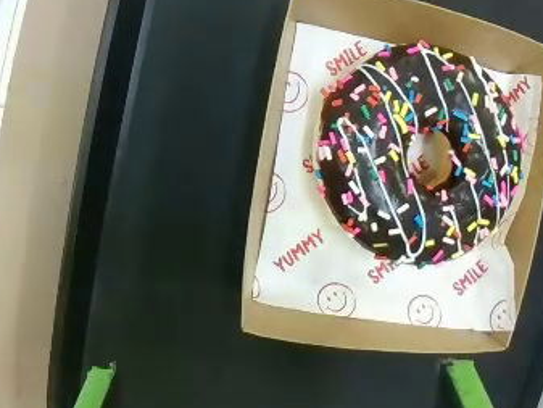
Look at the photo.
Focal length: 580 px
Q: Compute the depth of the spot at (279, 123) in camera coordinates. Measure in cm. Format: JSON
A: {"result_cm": 24.3}
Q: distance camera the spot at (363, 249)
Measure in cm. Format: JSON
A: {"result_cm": 25.9}
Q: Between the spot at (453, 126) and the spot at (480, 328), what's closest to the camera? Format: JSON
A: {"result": "spot at (453, 126)"}
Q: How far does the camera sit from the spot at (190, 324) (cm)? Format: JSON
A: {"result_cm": 26.4}
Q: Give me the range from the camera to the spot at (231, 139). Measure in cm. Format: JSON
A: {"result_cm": 25.8}
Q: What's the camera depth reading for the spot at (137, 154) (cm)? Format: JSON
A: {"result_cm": 25.2}
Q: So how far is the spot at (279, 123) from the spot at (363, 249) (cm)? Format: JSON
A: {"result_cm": 6.8}
